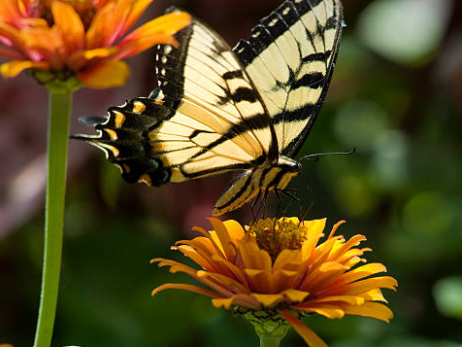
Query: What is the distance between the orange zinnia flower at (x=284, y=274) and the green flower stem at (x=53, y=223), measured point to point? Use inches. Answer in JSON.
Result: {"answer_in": 3.2}
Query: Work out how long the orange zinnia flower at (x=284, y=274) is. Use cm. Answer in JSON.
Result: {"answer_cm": 8.3}
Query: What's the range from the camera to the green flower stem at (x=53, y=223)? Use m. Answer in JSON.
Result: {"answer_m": 0.351}
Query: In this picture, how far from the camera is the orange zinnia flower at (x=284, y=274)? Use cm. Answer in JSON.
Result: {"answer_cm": 38.3}
